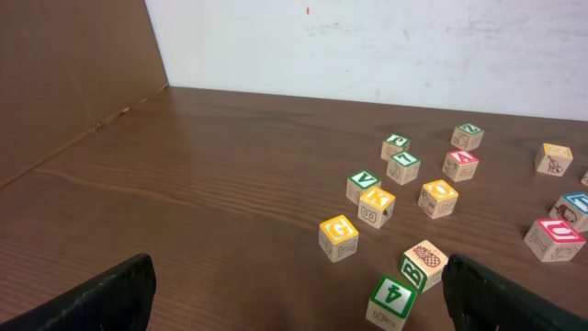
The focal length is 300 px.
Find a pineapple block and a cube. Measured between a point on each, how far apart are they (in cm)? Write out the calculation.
Pineapple block: pixel (424, 261), depth ≈ 26.7 cm
Cube: pixel (554, 240), depth ≈ 28.0 cm
Gap across the image ≈ 13.1 cm
Depth gap = 28.0 − 26.7 = 1.3 cm
Straight-line distance = √(gap across the image² + depth gap²) = √(13.1² + 1.3²) = 13.2 cm
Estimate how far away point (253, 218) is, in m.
0.358
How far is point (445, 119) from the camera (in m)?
0.537
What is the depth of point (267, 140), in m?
0.502
